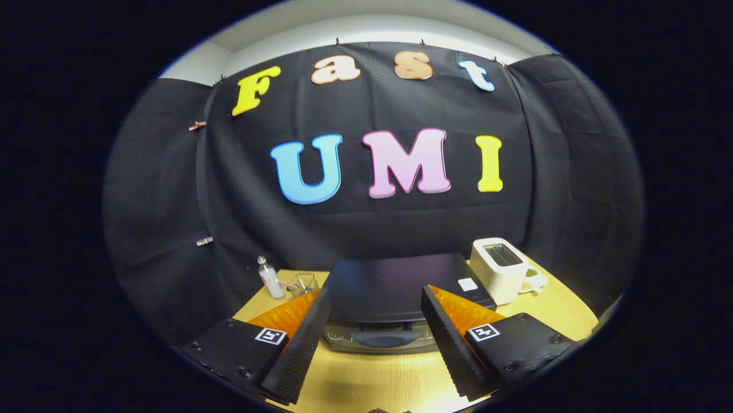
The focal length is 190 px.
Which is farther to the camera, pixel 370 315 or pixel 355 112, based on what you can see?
pixel 355 112

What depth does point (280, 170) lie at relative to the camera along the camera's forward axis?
0.722 m

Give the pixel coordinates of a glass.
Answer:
(303, 283)

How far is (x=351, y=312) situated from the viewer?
277 mm

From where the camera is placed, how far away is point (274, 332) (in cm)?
6.6

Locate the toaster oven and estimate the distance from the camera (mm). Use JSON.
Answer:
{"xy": [401, 287], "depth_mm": 334}

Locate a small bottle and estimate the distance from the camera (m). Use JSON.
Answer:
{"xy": [270, 279], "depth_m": 0.519}

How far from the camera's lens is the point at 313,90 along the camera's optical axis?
2.079 ft

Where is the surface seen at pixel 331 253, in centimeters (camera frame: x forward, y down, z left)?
(81.0, 20.0, 18.4)

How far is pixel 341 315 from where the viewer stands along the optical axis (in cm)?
26.9

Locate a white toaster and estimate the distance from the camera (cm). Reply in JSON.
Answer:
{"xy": [499, 268], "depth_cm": 37.2}

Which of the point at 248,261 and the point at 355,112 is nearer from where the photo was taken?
the point at 355,112

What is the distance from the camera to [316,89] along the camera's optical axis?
633mm

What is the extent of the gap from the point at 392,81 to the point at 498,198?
81.9 centimetres

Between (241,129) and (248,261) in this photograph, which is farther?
(248,261)

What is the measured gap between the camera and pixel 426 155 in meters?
0.730

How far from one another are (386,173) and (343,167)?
6.96 inches

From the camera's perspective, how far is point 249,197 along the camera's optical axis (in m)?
0.703

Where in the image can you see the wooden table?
(372, 382)

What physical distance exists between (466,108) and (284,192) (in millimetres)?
953

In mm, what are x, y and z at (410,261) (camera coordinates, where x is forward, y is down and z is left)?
(424, 129, -91)

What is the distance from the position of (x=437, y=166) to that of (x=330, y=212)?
19.88 inches
